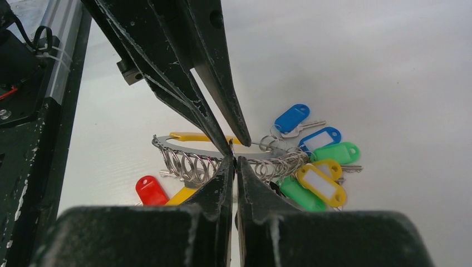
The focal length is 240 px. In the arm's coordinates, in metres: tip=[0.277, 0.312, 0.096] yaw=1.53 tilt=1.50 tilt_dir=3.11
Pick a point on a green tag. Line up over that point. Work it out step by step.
Green tag: at (341, 152)
Spot straight below the gripper: (249, 209)
Gap right in the picture ≈ 0.095 m
Gap up in the picture ≈ 0.051 m
Picture right, in the arm's axes = (cos(yaw), sin(yaw)) = (cos(1.53), sin(1.53)) = (0.041, 0.999)
Picture up, in the arm's axes = (-sin(yaw), cos(yaw)) = (-0.999, 0.041)
Move = gap right × picture right + gap up × picture up = 0.095 × (0.041, 0.999) + 0.051 × (-0.999, 0.041) = (-0.047, 0.097) m
New position = tip + move = (0.277, 0.312) + (-0.047, 0.097) = (0.230, 0.409) m
Length of the move = √((-0.047)² + 0.097²) = 0.108 m
Lined up before moving (within 0.02 m)? 0.108 ≥ 0.02, so no
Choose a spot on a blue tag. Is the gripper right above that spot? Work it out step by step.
Blue tag: at (297, 113)
Spot straight below the gripper: (249, 209)
Gap right in the picture ≈ 0.059 m
Gap up in the picture ≈ 0.104 m
Picture right, in the arm's axes = (cos(yaw), sin(yaw)) = (cos(1.53), sin(1.53)) = (0.041, 0.999)
Picture up, in the arm's axes = (-sin(yaw), cos(yaw)) = (-0.999, 0.041)
Move = gap right × picture right + gap up × picture up = 0.059 × (0.041, 0.999) + 0.104 × (-0.999, 0.041) = (-0.101, 0.063) m
New position = tip + move = (0.277, 0.312) + (-0.101, 0.063) = (0.176, 0.375) m
Length of the move = √((-0.101)² + 0.063²) = 0.119 m
Lined up (within 0.02 m)? 0.119 ≥ 0.02, so no
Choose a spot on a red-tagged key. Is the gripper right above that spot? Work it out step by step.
Red-tagged key: at (150, 191)
Spot straight below the gripper: (249, 209)
Gap right in the picture ≈ -0.101 m
Gap up in the picture ≈ 0.021 m
Picture right, in the arm's axes = (cos(yaw), sin(yaw)) = (cos(1.53), sin(1.53)) = (0.041, 0.999)
Picture up, in the arm's axes = (-sin(yaw), cos(yaw)) = (-0.999, 0.041)
Move = gap right × picture right + gap up × picture up = -0.101 × (0.041, 0.999) + 0.021 × (-0.999, 0.041) = (-0.025, -0.100) m
New position = tip + move = (0.277, 0.312) + (-0.025, -0.100) = (0.252, 0.212) m
Length of the move = √((-0.025)² + (-0.100)²) = 0.103 m
Lined up (within 0.02 m)? 0.103 ≥ 0.02, so no
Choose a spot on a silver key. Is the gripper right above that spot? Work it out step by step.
Silver key: at (294, 133)
Spot straight below the gripper: (249, 209)
Gap right in the picture ≈ 0.053 m
Gap up in the picture ≈ 0.083 m
Picture right, in the arm's axes = (cos(yaw), sin(yaw)) = (cos(1.53), sin(1.53)) = (0.041, 0.999)
Picture up, in the arm's axes = (-sin(yaw), cos(yaw)) = (-0.999, 0.041)
Move = gap right × picture right + gap up × picture up = 0.053 × (0.041, 0.999) + 0.083 × (-0.999, 0.041) = (-0.081, 0.056) m
New position = tip + move = (0.277, 0.312) + (-0.081, 0.056) = (0.196, 0.368) m
Length of the move = √((-0.081)² + 0.056²) = 0.098 m
Lined up (within 0.02 m)? 0.098 ≥ 0.02, so no
